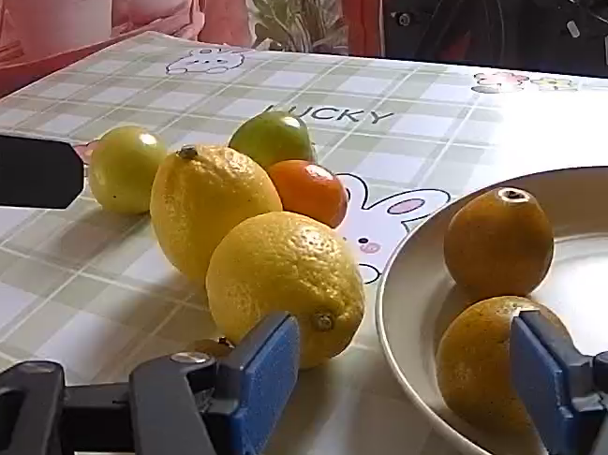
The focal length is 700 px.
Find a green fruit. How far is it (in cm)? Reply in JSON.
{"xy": [126, 158], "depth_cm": 34.5}
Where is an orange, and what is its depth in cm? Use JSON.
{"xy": [308, 188], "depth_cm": 32.2}
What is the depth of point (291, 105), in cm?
49.8
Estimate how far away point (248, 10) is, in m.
1.021
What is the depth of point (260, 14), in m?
1.052
